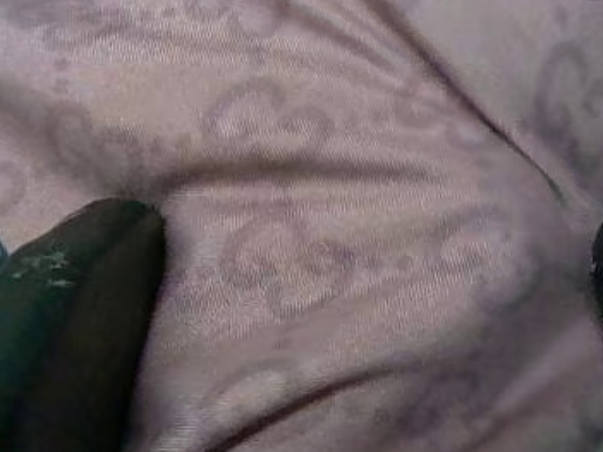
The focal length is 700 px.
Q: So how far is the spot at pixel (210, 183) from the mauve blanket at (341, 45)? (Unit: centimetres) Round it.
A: The spot at pixel (210, 183) and the mauve blanket at (341, 45) sit about 3 centimetres from each other.
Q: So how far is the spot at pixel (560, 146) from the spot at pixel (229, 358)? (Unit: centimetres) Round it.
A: The spot at pixel (560, 146) and the spot at pixel (229, 358) sit about 6 centimetres from each other.
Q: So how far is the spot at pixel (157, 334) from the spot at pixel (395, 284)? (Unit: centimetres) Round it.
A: The spot at pixel (157, 334) and the spot at pixel (395, 284) sit about 3 centimetres from each other.
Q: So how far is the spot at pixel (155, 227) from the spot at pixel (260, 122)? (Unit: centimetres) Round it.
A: The spot at pixel (155, 227) and the spot at pixel (260, 122) sit about 2 centimetres from each other.
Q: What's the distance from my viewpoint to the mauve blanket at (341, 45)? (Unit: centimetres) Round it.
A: From where the picture was taken, the mauve blanket at (341, 45) is about 10 centimetres away.
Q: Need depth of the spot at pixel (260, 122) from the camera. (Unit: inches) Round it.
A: The spot at pixel (260, 122) sits 4 inches from the camera.
